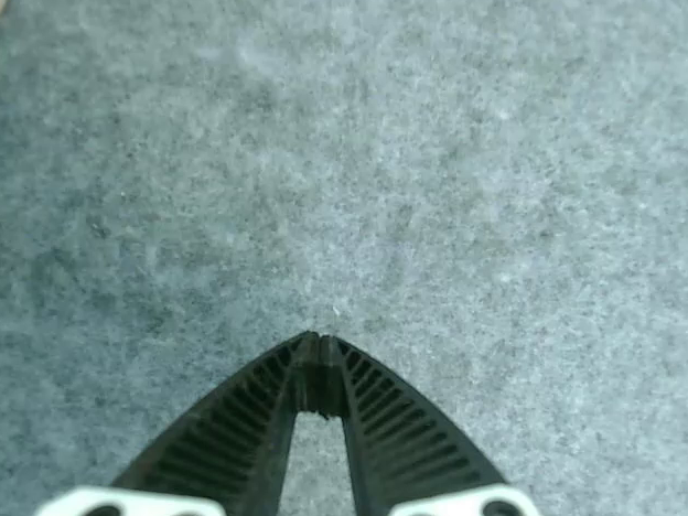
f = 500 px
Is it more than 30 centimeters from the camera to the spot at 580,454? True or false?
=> False
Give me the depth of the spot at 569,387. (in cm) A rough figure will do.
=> 14 centimeters, roughly.
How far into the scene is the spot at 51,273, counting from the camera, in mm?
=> Maybe 131 millimeters.
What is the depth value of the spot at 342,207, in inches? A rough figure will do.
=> Roughly 5 inches.
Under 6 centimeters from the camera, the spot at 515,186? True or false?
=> False
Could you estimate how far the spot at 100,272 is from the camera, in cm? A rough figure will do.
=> About 13 centimeters.
